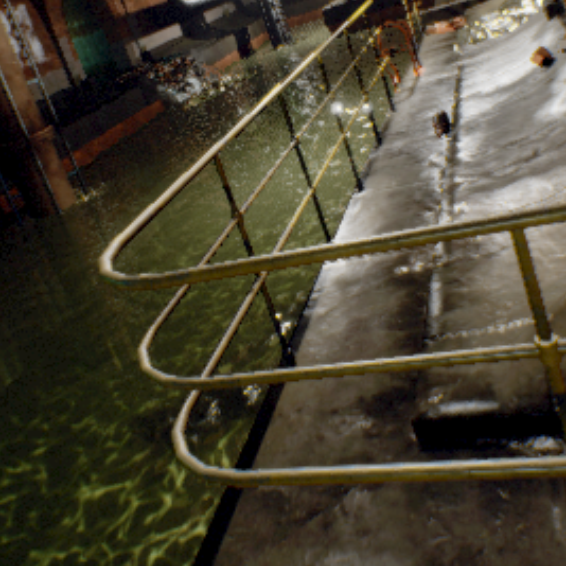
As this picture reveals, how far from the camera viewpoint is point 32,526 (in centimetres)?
1210

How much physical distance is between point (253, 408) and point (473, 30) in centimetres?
767

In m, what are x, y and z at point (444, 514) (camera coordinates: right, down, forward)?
(0.59, 0.82, 2.79)

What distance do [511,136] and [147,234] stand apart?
53.0 feet

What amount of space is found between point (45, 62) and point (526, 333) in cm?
2035

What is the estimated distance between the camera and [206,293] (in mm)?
18207

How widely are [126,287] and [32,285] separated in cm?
1498

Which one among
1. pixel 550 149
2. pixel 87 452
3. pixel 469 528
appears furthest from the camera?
pixel 87 452

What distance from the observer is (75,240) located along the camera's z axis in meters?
14.5

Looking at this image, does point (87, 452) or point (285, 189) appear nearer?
point (87, 452)

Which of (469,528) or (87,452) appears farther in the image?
(87,452)

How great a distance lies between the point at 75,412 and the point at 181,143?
1136cm

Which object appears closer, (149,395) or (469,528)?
(469,528)

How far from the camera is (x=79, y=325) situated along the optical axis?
50.2ft

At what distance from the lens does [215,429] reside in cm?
1297

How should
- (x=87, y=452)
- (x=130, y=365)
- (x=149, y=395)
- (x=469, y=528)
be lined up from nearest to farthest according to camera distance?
(x=469, y=528) < (x=87, y=452) < (x=149, y=395) < (x=130, y=365)

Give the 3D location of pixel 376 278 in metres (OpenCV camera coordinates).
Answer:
(0.60, -0.06, 4.54)

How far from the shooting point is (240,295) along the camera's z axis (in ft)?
57.2

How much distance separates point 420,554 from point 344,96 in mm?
32772

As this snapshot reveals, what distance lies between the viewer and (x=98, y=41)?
25584mm

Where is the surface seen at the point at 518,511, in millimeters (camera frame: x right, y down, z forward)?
(831, 778, 2694)

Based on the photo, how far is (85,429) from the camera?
14100 mm

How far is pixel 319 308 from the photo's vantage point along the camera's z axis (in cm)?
444
